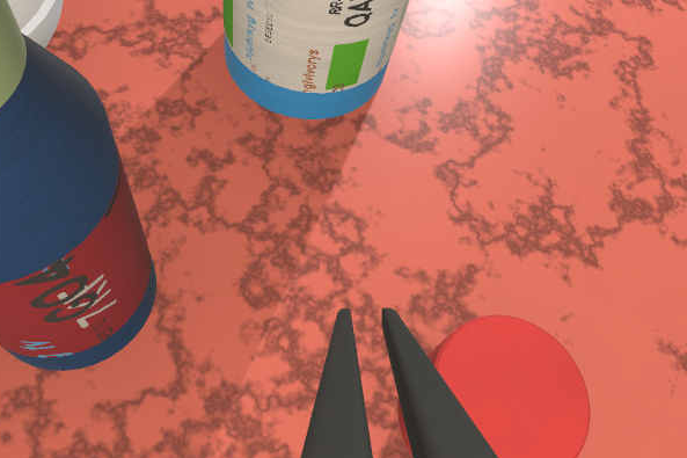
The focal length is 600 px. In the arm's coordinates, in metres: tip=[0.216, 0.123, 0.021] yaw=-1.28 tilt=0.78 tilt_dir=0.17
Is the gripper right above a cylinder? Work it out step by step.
Cylinder: pixel (516, 393)
Where the gripper would land if lowered vertically: (323, 384)
Offset right in the image ≈ 0.041 m
Offset up in the image ≈ -0.009 m
Image right, in the arm's axes = (cos(yaw), sin(yaw)) = (cos(-1.28), sin(-1.28)) = (0.287, -0.958)
Image up, in the arm's axes = (-sin(yaw), cos(yaw)) = (0.958, 0.287)
Move = offset right * image right + offset up * image up = 0.041 * (0.287, -0.958) + (-0.009) * (0.958, 0.287) = (0.003, -0.042) m
Goal = tip + move = (0.216, 0.123) + (0.003, -0.042) = (0.219, 0.081) m
Length of the move = sqrt(0.003^2 + (-0.042)^2) = 0.042 m
Lined up (within 0.02 m)? 0.042 >= 0.02, so no
